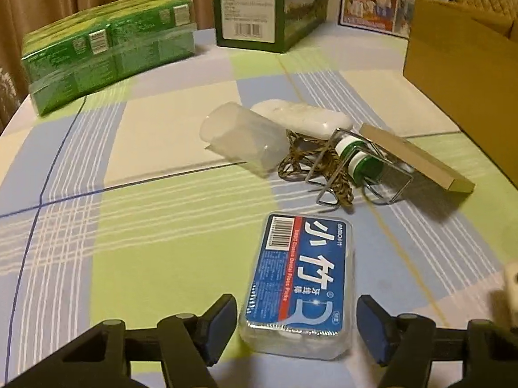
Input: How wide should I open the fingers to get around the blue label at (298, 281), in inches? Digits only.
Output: 1.8
